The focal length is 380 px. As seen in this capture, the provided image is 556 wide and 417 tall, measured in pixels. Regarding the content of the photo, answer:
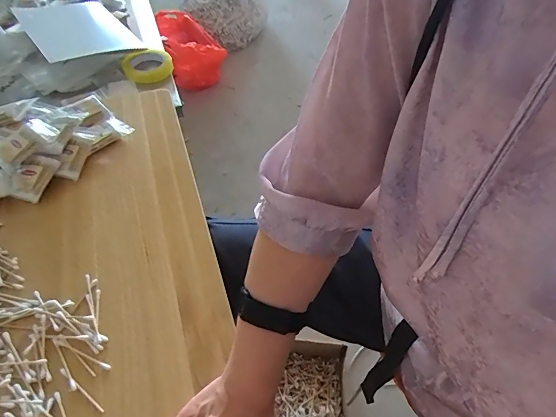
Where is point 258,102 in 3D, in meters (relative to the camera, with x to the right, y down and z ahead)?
(-0.080, -0.434, 1.547)

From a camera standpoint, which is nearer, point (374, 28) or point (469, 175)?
point (469, 175)

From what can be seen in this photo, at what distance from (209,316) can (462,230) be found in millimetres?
334

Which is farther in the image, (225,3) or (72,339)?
(225,3)

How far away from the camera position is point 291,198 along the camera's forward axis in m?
0.314

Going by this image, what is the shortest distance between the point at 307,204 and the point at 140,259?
11.66 inches

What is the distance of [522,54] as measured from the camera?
0.539 ft

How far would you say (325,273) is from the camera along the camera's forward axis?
356 mm

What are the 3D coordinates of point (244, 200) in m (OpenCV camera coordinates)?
(-0.108, -0.025, 1.207)

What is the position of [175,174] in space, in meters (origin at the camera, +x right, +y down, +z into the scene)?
(-0.162, -0.054, 0.596)

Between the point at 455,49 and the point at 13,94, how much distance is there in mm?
928

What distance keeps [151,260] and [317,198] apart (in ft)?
0.961

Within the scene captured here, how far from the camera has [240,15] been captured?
5.220ft

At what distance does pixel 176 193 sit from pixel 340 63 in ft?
1.249

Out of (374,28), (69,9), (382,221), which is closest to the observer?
(374,28)

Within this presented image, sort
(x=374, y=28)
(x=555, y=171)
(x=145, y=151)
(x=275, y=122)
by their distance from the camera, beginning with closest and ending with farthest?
(x=555, y=171) < (x=374, y=28) < (x=145, y=151) < (x=275, y=122)

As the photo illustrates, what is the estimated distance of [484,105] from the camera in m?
0.183

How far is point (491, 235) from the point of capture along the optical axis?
0.193 m

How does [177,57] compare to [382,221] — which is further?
[177,57]

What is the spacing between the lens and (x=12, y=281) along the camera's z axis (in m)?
0.476

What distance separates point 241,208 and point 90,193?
63.8 centimetres

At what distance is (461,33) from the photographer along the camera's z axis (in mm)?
184

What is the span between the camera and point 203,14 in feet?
5.098
